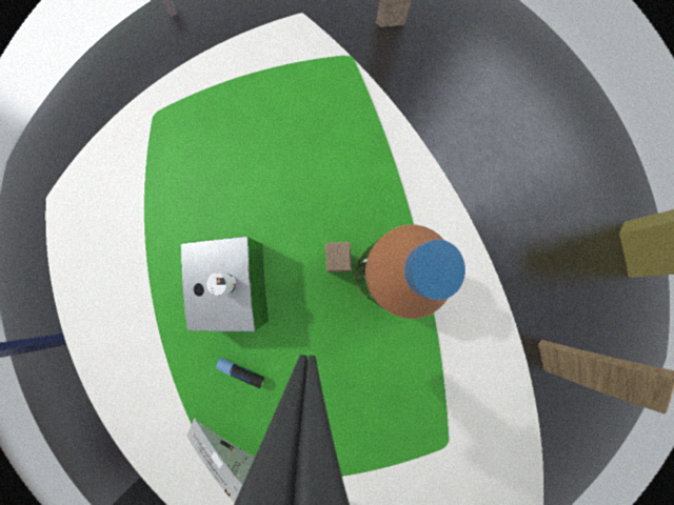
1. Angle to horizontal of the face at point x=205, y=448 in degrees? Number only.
32
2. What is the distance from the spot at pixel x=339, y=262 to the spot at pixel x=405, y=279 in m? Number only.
0.06
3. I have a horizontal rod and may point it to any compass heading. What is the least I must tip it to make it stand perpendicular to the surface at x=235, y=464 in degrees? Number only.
0
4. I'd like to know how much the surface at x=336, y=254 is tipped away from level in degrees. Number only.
0
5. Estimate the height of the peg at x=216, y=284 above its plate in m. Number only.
0.02
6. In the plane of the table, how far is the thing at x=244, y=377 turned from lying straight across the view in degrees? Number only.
20
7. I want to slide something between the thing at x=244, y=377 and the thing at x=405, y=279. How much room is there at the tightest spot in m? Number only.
0.13
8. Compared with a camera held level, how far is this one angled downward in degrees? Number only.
84
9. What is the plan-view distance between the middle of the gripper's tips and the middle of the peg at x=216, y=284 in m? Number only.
0.08
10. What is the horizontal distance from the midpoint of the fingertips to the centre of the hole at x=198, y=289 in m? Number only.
0.11
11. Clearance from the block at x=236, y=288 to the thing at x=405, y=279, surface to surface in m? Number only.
0.09
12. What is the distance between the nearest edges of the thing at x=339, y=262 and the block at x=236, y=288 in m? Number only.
0.06
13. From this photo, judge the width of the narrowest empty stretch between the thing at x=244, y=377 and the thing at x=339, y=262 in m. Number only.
0.13
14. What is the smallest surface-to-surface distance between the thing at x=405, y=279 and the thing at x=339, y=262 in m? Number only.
0.01
